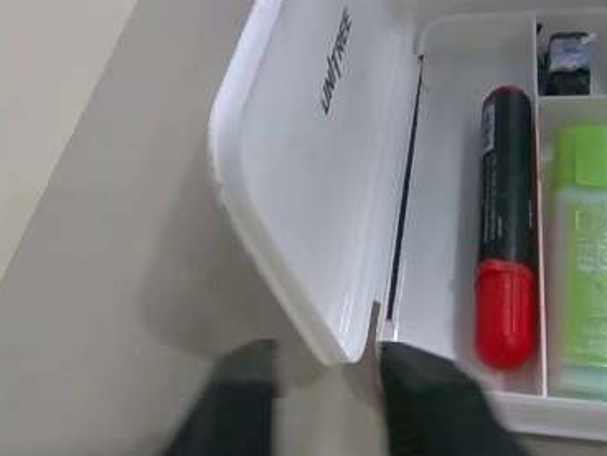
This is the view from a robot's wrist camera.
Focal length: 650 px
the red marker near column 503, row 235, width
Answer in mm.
The red marker near column 503, row 235 is approximately 19 millimetres in width.
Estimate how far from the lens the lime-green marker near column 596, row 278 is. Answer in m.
The range from the camera to the lime-green marker near column 596, row 278 is 0.202 metres.
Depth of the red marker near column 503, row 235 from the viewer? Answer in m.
The red marker near column 503, row 235 has a depth from the camera of 0.214 metres.
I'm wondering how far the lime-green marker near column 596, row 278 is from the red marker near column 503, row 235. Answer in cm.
The estimated distance from the lime-green marker near column 596, row 278 to the red marker near column 503, row 235 is 3.2 centimetres.
